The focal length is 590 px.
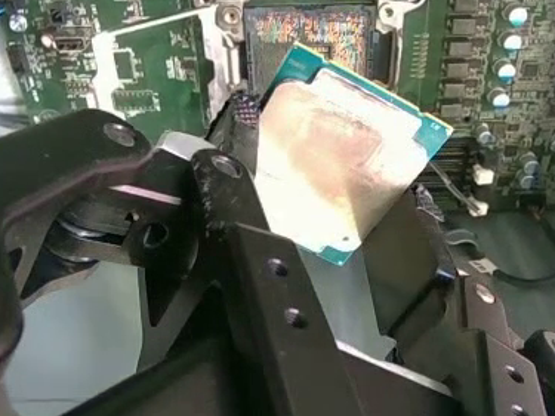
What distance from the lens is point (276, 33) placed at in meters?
0.267

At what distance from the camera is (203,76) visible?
284mm

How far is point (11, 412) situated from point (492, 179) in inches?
10.57

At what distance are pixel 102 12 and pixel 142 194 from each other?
7.53 inches

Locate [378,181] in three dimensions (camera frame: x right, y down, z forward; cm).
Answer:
(2.4, -0.6, 14.1)

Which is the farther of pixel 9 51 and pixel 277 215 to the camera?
pixel 9 51

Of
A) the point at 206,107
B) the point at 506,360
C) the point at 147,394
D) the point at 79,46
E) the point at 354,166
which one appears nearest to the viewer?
the point at 147,394

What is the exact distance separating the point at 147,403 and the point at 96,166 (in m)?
0.042

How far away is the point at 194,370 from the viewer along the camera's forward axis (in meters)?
0.074

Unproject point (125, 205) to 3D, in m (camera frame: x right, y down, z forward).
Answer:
(-0.027, -0.001, 0.105)

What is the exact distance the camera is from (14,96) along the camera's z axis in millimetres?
308

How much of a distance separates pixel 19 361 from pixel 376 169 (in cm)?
19.0

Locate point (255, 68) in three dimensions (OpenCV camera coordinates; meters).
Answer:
(-0.010, -0.065, 0.277)

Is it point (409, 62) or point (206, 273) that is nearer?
point (206, 273)

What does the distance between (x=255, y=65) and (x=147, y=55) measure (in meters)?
0.052

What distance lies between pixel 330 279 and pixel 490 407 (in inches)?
8.11

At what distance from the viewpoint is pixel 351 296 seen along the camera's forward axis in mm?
280

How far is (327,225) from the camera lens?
14.9 cm

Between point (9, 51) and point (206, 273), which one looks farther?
point (9, 51)

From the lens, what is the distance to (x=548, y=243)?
0.991 feet

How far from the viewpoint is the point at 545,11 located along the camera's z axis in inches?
10.26

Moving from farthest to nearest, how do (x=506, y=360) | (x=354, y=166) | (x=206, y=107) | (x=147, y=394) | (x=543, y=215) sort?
(x=543, y=215) → (x=206, y=107) → (x=354, y=166) → (x=506, y=360) → (x=147, y=394)

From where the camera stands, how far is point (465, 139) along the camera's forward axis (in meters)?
0.298
